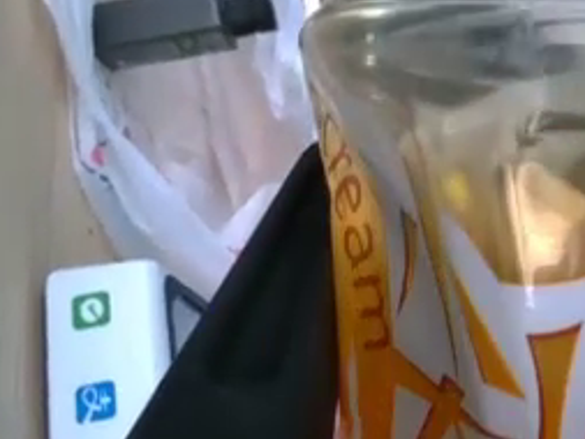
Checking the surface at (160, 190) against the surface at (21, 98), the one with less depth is the surface at (21, 98).
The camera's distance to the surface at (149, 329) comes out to 17 inches.
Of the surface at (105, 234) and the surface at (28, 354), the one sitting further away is the surface at (105, 234).
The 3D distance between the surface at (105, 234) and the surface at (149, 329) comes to 6 inches.
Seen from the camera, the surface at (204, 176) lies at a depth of 33 inches.
